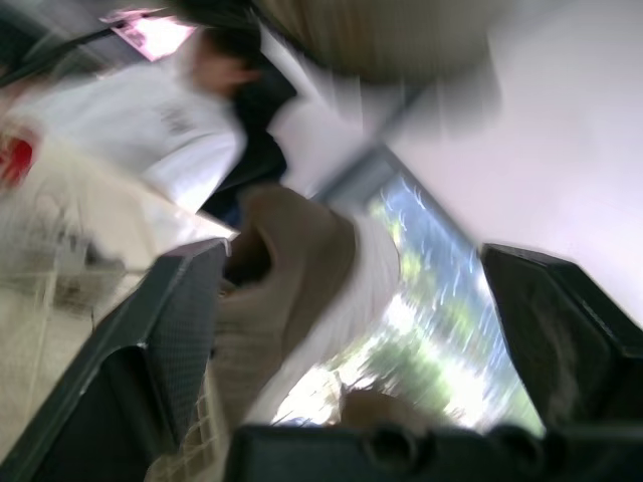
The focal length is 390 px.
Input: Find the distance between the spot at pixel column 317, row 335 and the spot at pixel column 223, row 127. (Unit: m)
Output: 0.779
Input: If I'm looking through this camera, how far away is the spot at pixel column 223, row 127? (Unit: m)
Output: 0.936
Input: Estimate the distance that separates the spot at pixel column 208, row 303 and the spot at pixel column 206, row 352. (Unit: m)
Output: 0.011
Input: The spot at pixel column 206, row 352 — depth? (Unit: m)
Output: 0.085
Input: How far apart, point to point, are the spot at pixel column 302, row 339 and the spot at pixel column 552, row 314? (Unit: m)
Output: 0.215
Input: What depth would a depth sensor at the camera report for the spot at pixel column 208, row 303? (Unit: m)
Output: 0.087
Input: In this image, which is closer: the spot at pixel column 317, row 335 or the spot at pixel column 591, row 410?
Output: spot at pixel column 591, row 410
